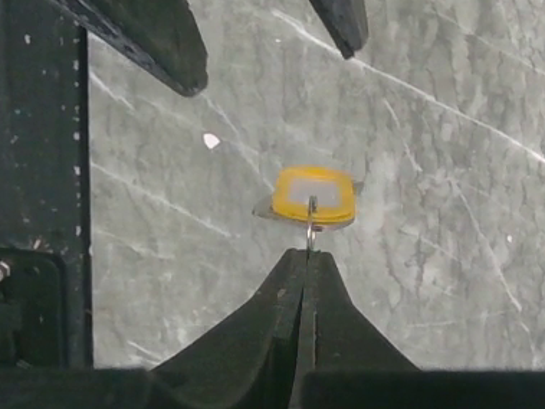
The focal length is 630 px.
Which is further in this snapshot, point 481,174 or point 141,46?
point 481,174

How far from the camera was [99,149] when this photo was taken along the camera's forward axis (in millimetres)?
377

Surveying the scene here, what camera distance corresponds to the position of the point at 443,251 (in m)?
0.36

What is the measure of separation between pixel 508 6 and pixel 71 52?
9.54 inches

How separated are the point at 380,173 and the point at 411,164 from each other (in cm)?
1.9

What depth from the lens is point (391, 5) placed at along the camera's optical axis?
32.5cm

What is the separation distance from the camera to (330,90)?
344 mm

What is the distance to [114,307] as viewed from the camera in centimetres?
41.0

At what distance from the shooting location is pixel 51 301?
406 mm

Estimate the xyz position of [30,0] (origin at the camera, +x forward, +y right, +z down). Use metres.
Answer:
(0.355, -0.133, -0.113)

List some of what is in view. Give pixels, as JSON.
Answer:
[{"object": "yellow-tagged key", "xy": [311, 198]}]

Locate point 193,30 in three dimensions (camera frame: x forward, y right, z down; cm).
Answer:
(14.3, -1.8, -4.0)

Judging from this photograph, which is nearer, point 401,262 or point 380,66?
point 380,66

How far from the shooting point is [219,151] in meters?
0.37

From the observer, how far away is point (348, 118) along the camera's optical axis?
347mm

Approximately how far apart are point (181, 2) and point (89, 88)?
241mm

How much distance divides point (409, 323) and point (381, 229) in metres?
0.06

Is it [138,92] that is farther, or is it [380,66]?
[138,92]
